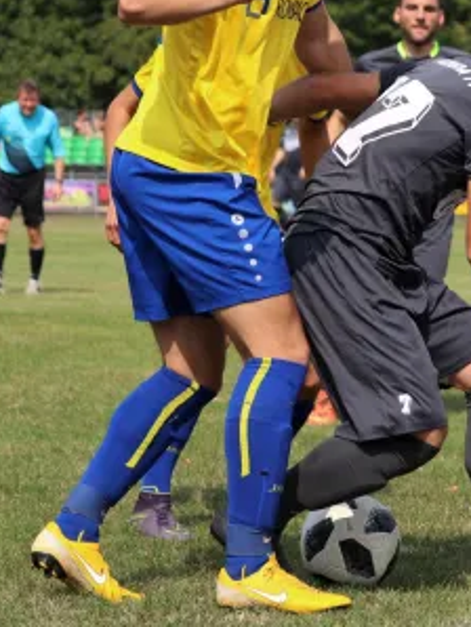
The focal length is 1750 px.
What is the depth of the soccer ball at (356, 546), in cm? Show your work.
Edge pixels: (299, 541), (400, 541)
True size ≈ 31.6 cm
Size in the image = 400 − 299 = 101 px
Depth = focal length × true size ÷ size in the image = 1750 × 31.6 ÷ 101 = 547.5 cm
